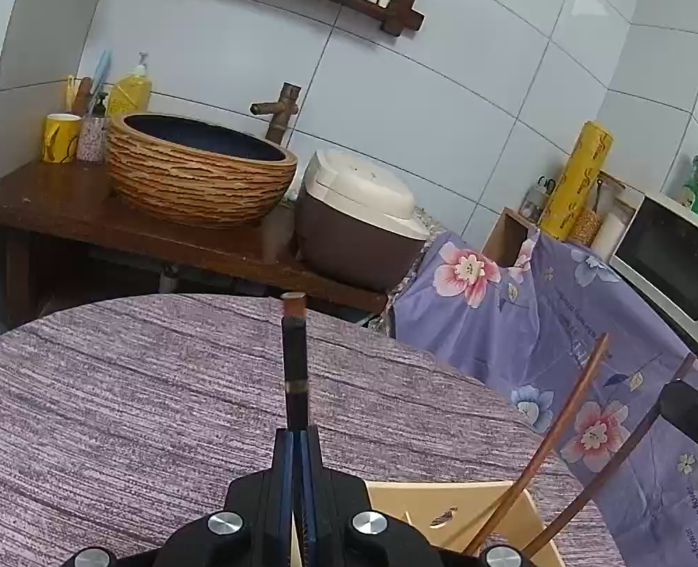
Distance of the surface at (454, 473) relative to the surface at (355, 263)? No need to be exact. 395 mm
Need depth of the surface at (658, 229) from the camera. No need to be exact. 848 mm
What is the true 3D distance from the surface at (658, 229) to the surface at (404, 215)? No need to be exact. 691 mm
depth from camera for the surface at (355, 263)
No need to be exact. 718 mm
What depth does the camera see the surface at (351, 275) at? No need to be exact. 733 mm
